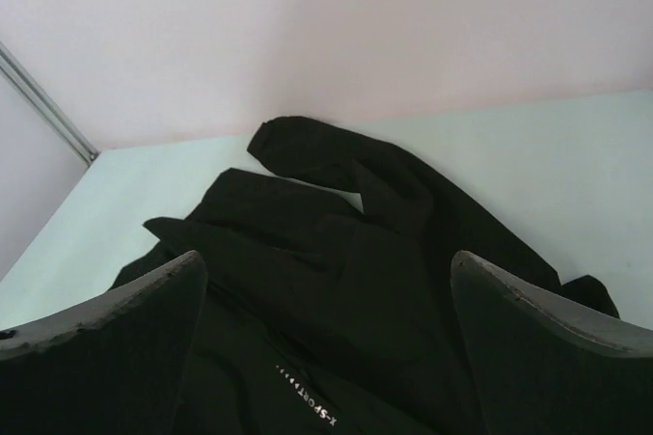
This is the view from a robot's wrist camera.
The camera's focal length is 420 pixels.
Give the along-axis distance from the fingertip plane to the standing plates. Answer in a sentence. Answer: This photo doesn't show any standing plates.
